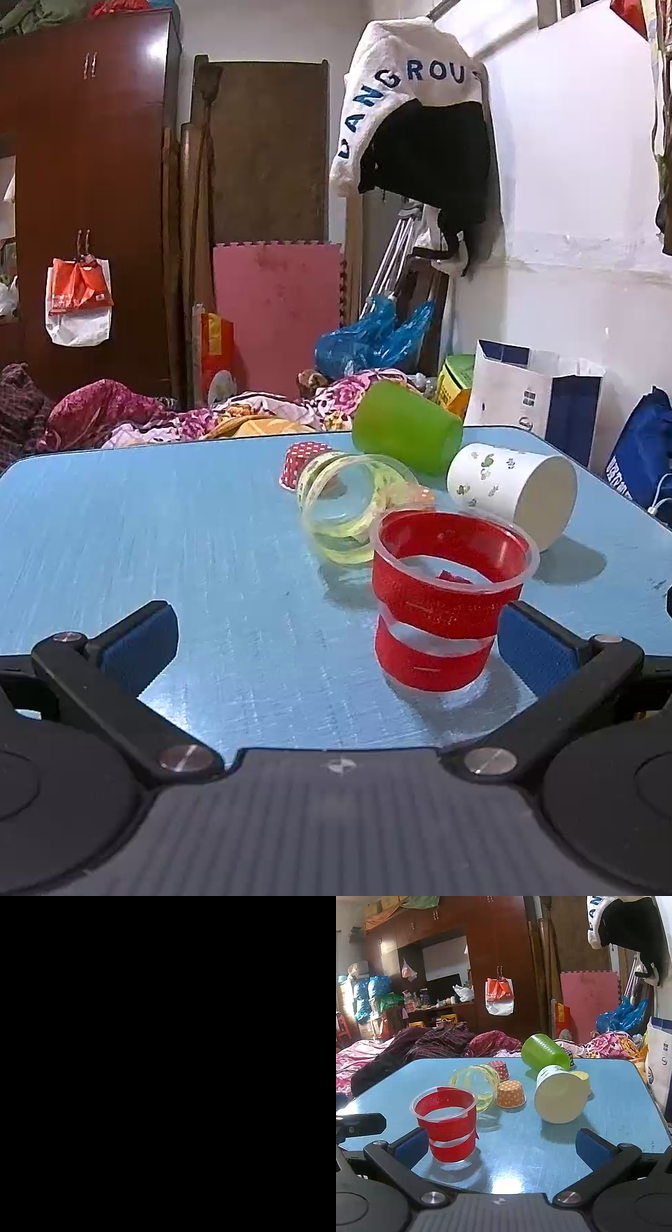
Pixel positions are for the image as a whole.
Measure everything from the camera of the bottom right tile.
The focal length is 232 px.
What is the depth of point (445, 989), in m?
2.922
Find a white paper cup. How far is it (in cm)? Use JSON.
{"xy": [560, 1096], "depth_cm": 27.3}
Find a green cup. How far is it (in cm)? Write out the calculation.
Location: (544, 1053)
Edge pixels: (535, 1071), (557, 1043)
Size in pixels = sqrt((557 - 535)**2 + (1071 - 1043)**2) = 36 px
Real size ~ 6.2 cm
Depth = focal length * real size / size in pixels = 232 * 6.2 / 36 = 40.0 cm
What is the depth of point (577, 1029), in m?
2.618
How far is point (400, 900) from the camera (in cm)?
230.9
